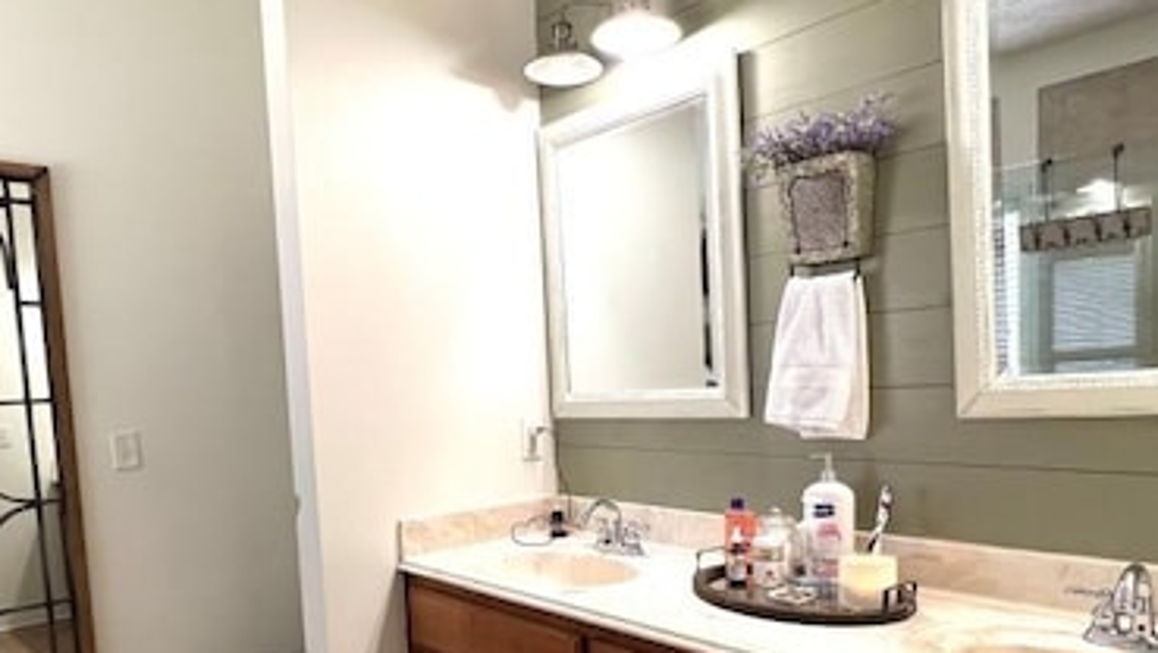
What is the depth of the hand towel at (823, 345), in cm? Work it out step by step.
Edges: (820, 274), (815, 440)
Physical span ≈ 34.3 cm
Span in the image = sqrt((820 - 815)^2 + (440 - 274)^2) = 166 px
Focal length ≈ 800 px
Depth = focal length * physical span / span in the image = 800 * 34.3 / 166 = 165.3 cm
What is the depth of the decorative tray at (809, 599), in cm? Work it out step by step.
Edges: (691, 577), (917, 611)
Physical span ≈ 40.8 cm
Span in the image = sqrt((917 - 691)^2 + (611 - 577)^2) = 229 px
Depth = focal length * physical span / span in the image = 800 * 40.8 / 229 = 142.5 cm
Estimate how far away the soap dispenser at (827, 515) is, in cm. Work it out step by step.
Edges: (827, 452), (827, 580)
Physical span ≈ 24.9 cm
Span in the image = 580 - 452 = 128 px
Depth = focal length * physical span / span in the image = 800 * 24.9 / 128 = 155.6 cm
